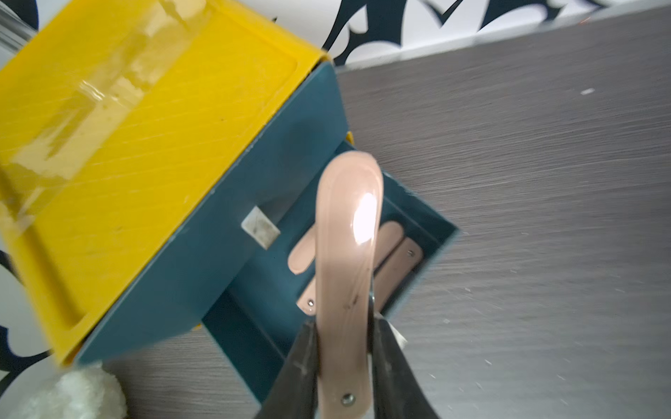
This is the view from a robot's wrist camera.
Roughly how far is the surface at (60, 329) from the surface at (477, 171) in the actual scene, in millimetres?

386 millimetres

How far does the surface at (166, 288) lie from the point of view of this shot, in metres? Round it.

0.13 metres

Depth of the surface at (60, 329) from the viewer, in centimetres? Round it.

11 centimetres

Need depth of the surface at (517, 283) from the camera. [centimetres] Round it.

27 centimetres

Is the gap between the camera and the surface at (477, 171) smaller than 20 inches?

yes

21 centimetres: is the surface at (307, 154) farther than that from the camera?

no

